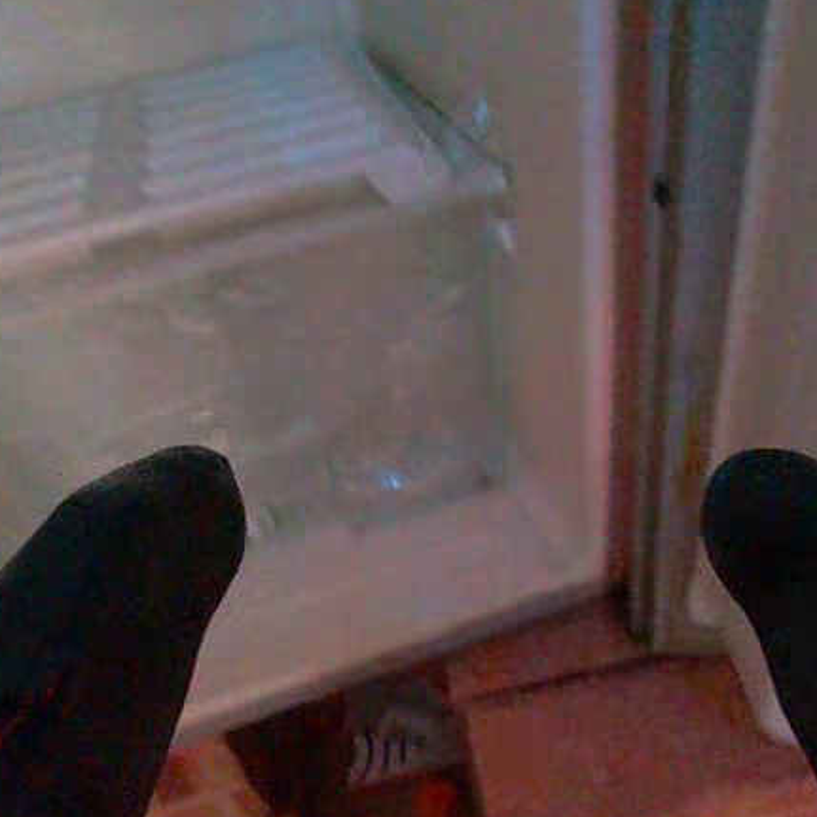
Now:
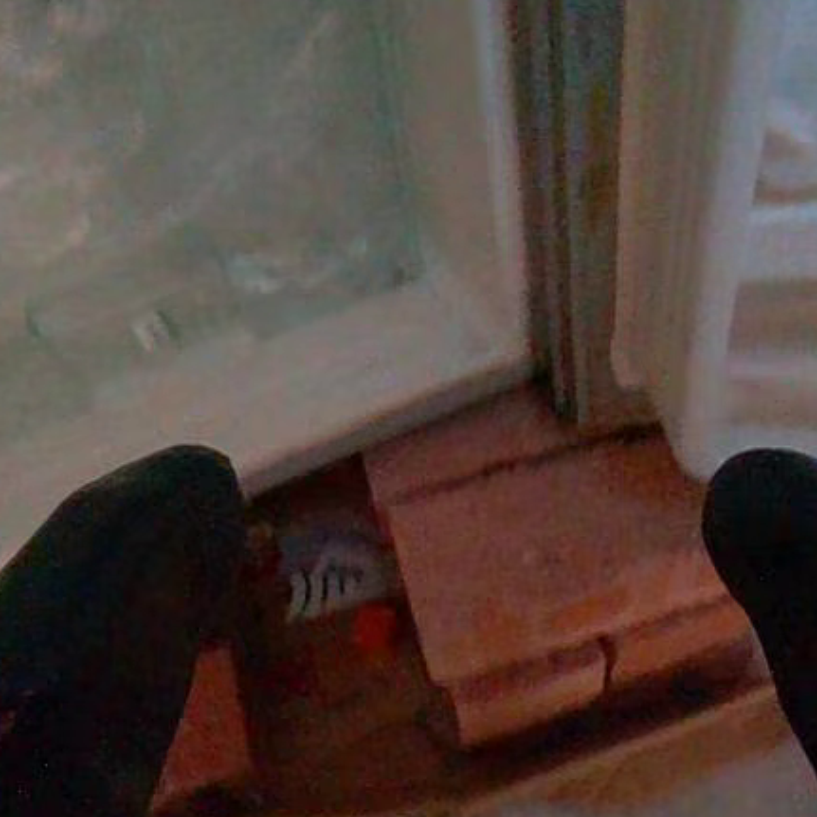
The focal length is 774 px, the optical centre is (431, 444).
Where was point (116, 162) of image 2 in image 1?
[255, 395]
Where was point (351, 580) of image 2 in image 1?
[412, 747]
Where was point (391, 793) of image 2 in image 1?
out of view
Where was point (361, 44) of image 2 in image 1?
[472, 303]
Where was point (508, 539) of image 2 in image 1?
[580, 751]
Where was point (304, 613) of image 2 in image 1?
[365, 778]
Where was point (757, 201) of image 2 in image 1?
out of view
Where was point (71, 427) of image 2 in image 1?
hidden
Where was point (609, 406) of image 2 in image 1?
[684, 638]
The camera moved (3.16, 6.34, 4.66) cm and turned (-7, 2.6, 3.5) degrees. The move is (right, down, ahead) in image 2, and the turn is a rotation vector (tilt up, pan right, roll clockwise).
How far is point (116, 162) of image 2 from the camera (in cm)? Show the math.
Same point in image 1: (255, 395)
Lens distortion: small
Without the rotation = (255, 395) rotated by (7, -2.6, -3.5) degrees = (209, 310)
Shift in y = 310 - 162 = 148 px
Pixels from centre = 310 - 444 = -134 px
Depth = (focal length * move down - pixels from centre * move ahead) / shift = (774 * 6.34 - (-134) * 4.66) / 148 = (4907.16 - (-624.44)) / 148 = 5531.6 / 148 = 37.4 cm
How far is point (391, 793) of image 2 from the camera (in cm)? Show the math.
Same point in image 1: out of view, so can't triangulate
Estimated depth ≈ 48.4 cm
